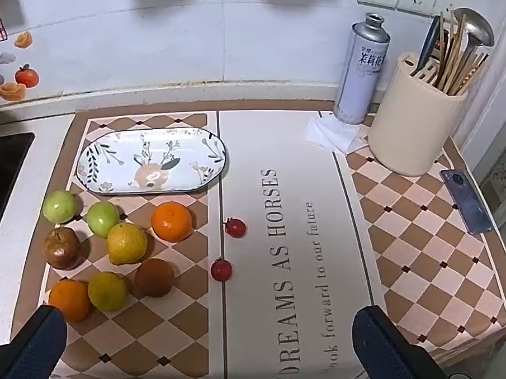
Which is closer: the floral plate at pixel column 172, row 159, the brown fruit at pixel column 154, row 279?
the brown fruit
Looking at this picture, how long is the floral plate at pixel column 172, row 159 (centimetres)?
28.3 centimetres
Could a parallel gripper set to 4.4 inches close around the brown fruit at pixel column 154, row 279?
yes
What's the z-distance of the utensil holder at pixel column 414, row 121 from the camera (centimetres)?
51.5 centimetres
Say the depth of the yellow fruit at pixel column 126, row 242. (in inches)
19.5 inches
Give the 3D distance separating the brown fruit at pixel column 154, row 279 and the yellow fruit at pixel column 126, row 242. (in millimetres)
72 millimetres
